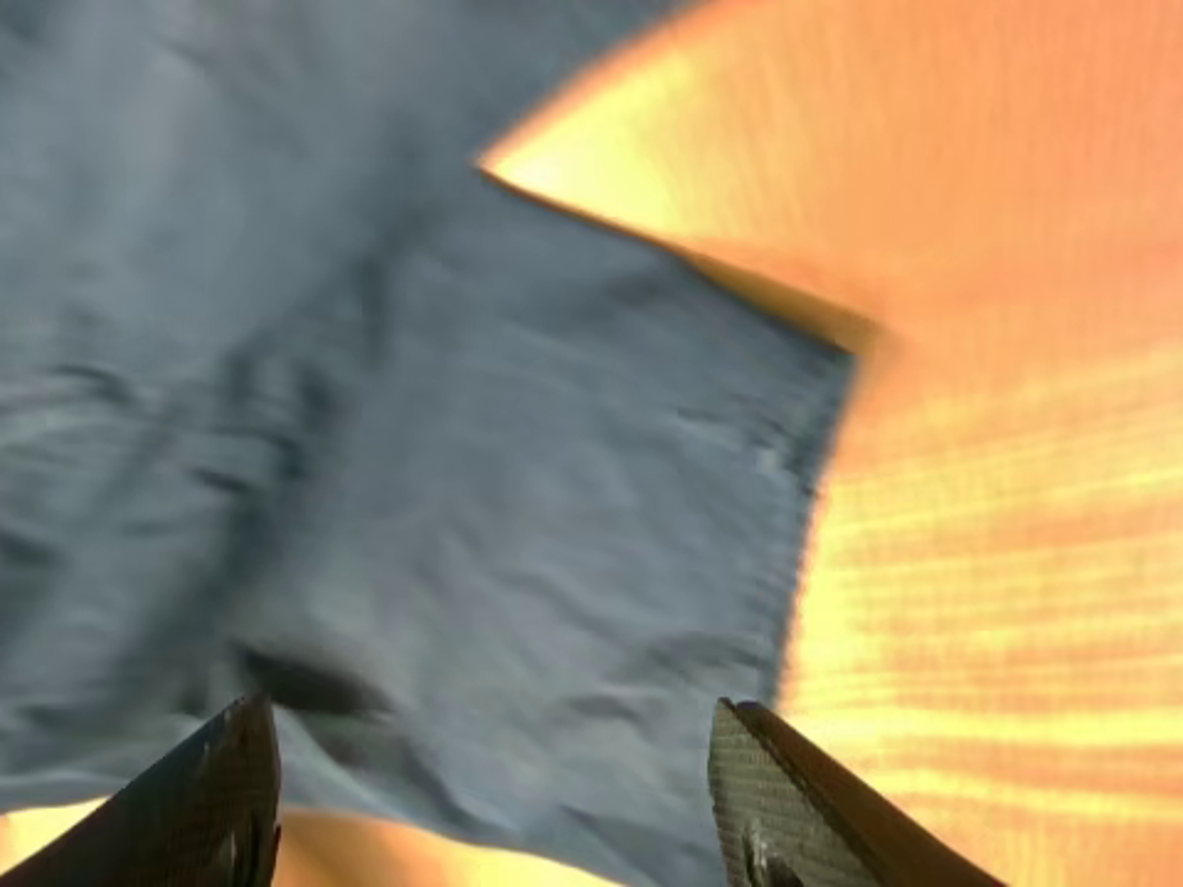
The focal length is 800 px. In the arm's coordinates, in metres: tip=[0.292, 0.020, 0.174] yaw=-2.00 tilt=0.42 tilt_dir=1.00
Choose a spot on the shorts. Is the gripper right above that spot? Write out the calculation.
Shorts: pixel (348, 370)
Spot straight below the gripper: (757, 352)
Offset right in the picture ~ -0.163 m
Offset up in the picture ~ -0.028 m
Picture right, in the arm's axes = (cos(yaw), sin(yaw)) = (cos(-2.00), sin(-2.00)) = (-0.416, -0.909)
Picture up, in the arm's axes = (-sin(yaw), cos(yaw)) = (0.909, -0.416)
Move = offset right * picture right + offset up * picture up = -0.163 * (-0.416, -0.909) + (-0.028) * (0.909, -0.416) = (0.042, 0.160) m
New position = tip + move = (0.292, 0.020) + (0.042, 0.160) = (0.334, 0.180) m
Length of the move = sqrt(0.042**2 + 0.160**2) = 0.165 m
Lined up (within 0.02 m)? 0.165 >= 0.02, so no
